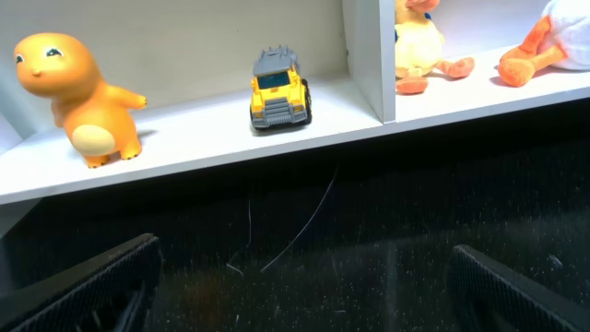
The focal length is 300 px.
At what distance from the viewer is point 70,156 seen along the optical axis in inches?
15.00

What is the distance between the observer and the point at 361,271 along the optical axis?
26.4 centimetres

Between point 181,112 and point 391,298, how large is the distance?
1.163ft

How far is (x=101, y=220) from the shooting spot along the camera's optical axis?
413 mm

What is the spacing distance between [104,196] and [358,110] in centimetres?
40.3

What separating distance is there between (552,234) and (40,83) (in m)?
0.470

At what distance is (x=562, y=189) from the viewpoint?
0.293 m

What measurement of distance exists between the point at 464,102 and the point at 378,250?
16.8 centimetres

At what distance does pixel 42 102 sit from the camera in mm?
478

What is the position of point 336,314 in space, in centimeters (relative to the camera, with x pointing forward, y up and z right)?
(23.6, -11.7, 3.8)

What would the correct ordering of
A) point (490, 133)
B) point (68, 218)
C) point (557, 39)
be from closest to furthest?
1. point (557, 39)
2. point (490, 133)
3. point (68, 218)

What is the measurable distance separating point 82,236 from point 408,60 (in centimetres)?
46.6

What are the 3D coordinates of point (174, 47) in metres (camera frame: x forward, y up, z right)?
(0.423, 0.170, -0.162)

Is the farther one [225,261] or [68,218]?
[68,218]

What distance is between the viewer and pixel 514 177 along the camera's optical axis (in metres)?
0.320

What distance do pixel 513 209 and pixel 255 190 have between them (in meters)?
0.285

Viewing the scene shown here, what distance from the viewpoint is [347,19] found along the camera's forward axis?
1.234 ft

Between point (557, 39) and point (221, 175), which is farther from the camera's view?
point (221, 175)

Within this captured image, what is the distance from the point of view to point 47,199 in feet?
1.627

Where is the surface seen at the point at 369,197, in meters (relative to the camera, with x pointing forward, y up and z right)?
(0.342, -0.035, 0.092)

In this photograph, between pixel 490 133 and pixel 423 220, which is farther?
pixel 490 133

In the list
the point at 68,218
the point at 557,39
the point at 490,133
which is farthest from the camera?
the point at 68,218

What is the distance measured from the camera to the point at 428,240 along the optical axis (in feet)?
0.905
